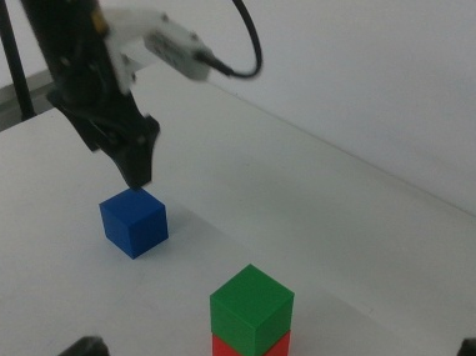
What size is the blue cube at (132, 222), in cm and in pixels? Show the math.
Physical size ≈ 7.3 cm
Opposite edges: (107, 235), (164, 207)
Apparent size = √((164 - 107)² + (235 - 207)²) = 64 px
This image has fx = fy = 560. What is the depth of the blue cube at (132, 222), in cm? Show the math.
Depth = focal length × physical size / apparent size = 560 × 7.3 / 64 = 63.9 cm
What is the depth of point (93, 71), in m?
0.442
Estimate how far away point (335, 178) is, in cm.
74.8
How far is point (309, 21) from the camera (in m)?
0.719
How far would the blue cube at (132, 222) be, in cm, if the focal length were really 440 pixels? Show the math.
Depth = focal length × physical size / apparent size = 440 × 7.3 / 64 = 50.2 cm
